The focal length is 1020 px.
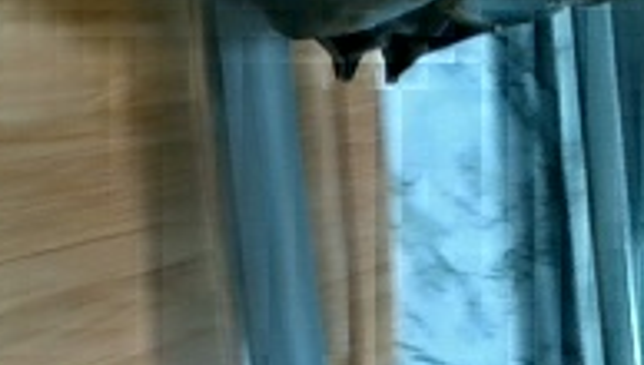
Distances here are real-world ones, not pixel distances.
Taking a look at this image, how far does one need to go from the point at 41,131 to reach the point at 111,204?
19 mm

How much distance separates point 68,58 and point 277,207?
0.04 m

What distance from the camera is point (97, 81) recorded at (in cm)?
17.4

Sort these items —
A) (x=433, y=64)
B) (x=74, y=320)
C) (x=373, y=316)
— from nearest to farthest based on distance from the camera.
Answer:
(x=74, y=320) → (x=373, y=316) → (x=433, y=64)

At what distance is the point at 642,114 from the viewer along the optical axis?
12.76 inches

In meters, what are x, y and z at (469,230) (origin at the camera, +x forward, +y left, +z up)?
(0.317, -0.044, -0.015)

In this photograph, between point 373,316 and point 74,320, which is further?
point 373,316

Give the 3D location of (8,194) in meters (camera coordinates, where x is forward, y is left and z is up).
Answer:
(0.157, 0.049, -0.002)

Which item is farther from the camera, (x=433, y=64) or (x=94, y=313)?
(x=433, y=64)

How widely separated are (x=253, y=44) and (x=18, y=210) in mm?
47

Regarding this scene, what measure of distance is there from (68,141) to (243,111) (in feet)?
0.10

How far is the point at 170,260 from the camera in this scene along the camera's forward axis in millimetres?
184

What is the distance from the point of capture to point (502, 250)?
331 millimetres

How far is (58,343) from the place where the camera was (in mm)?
162

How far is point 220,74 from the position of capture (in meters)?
0.17

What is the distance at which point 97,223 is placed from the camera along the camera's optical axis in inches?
6.74

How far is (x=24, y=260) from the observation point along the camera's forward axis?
0.520ft

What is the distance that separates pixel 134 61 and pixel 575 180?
0.19m

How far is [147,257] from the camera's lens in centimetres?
17.9

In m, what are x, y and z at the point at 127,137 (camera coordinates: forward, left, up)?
(0.179, 0.034, 0.008)

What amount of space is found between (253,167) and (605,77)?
0.19 m

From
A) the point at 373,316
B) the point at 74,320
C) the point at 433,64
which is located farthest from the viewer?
the point at 433,64
